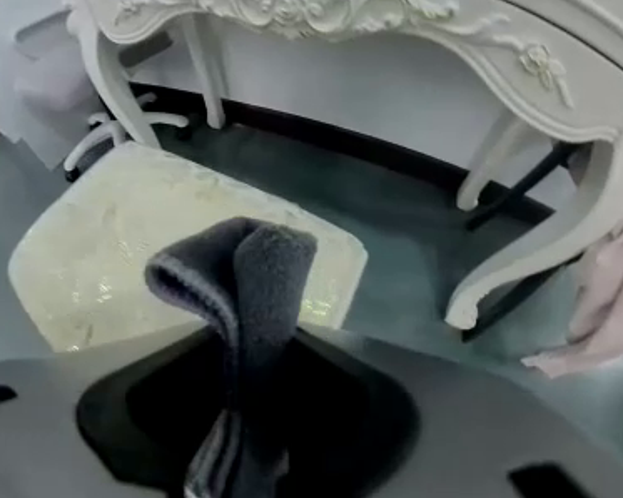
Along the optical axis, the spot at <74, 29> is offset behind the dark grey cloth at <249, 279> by 6 inches.
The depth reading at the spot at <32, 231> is 7 inches.
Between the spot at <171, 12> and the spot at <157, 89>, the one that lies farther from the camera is the spot at <157, 89>.
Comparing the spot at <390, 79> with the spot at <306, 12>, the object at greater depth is the spot at <390, 79>.
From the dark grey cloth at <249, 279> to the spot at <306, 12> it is 11 inches.
